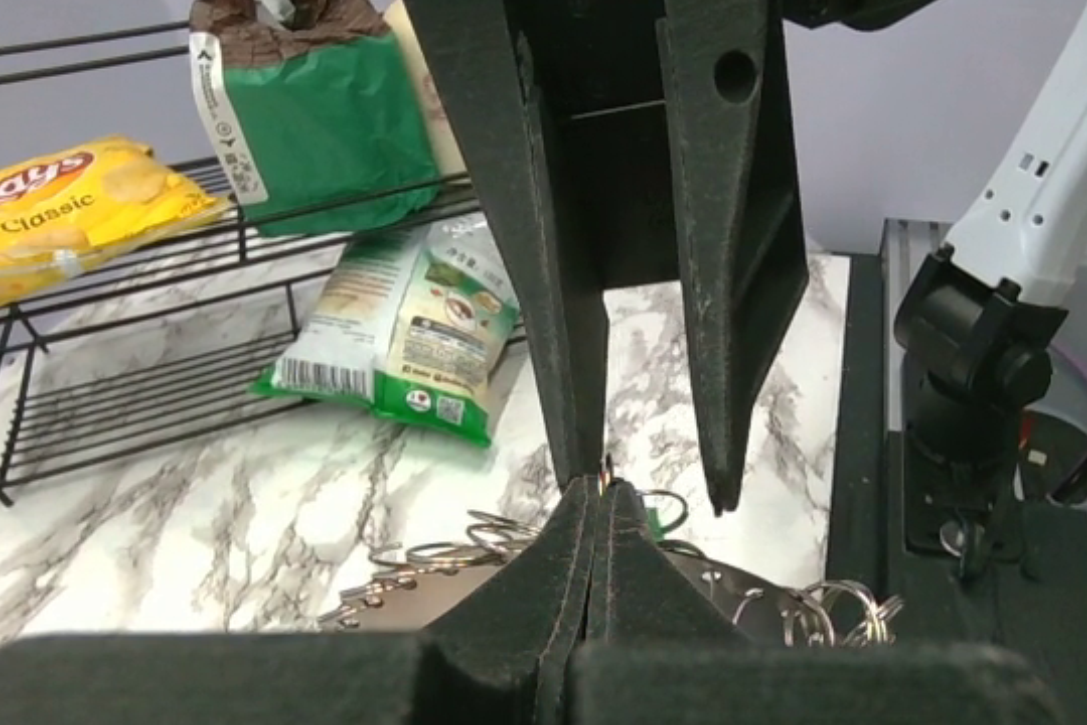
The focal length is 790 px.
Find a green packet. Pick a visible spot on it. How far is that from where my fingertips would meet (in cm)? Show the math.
Where the fingertips would meet: at (603, 499), depth ≈ 14.9 cm
Green packet: at (411, 325), depth ≈ 56.1 cm
Forward = object depth - fingertip depth = 56.1 - 14.9 = 41.2 cm
Right of the fingertips ≈ -15.4 cm
Down from the fingertips ≈ -7.2 cm
Total distance = √(forward² + right² + down²) = √(41.2² + (-15.4)² + (-7.2)²) = 44.6 cm
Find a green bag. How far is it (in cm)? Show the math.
Position in the image: (306, 107)
Edge pixels: (211, 142), (404, 65)
Size in the image = √((404 - 211)² + (142 - 65)²) = 208 px
Actual size ≈ 13.0 cm
Distance = focal length · actual size / size in the image = 790 · 13.0 / 208 = 49.4 cm
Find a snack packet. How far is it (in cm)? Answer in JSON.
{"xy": [71, 210], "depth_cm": 50.4}
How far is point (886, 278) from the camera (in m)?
0.726
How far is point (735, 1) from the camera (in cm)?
13.9
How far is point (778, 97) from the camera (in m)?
0.157
